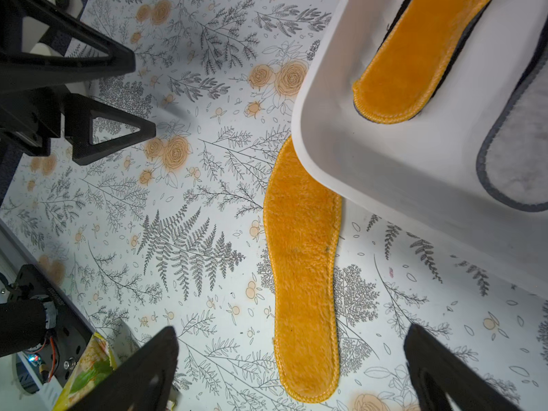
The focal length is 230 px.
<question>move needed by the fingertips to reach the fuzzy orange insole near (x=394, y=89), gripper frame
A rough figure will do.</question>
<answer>Move 8 centimetres right, 8 centimetres up and 14 centimetres forward.</answer>
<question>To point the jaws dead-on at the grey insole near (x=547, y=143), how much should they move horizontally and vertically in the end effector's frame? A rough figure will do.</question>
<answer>The sideways and vertical offset from the gripper's axis to the grey insole near (x=547, y=143) is 18 centimetres right and 5 centimetres up.</answer>
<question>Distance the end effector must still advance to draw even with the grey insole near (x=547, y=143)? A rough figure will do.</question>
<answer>About 10 centimetres along the axis.</answer>
